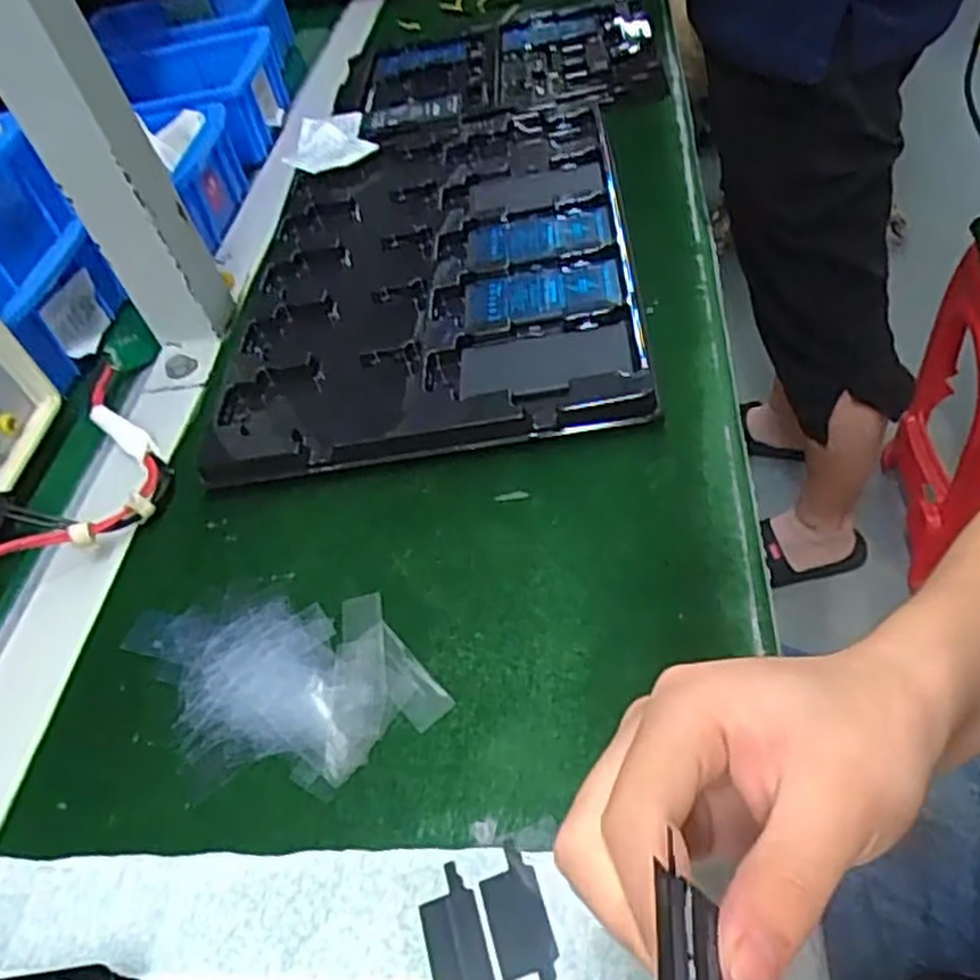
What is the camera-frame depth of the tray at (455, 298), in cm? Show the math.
Edge pixels: (199, 453), (655, 381)
Actual span parallel to the image plane ≈ 27.9 cm
Span in the image = √((655 − 199)² + (453 − 381)²) = 462 px
Focal length ≈ 820 px
Depth = focal length × actual span / span in the image = 820 × 27.9 / 462 = 49.5 cm
